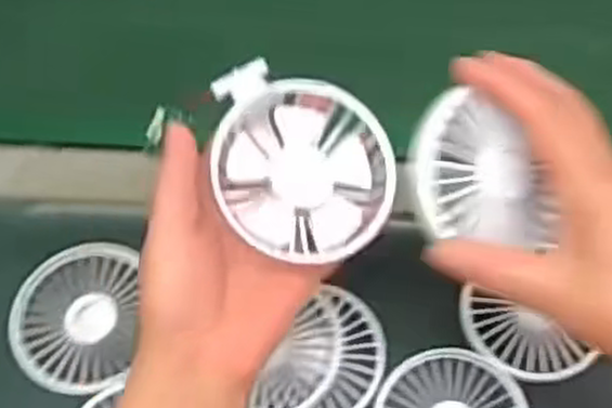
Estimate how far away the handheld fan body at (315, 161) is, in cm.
43.3
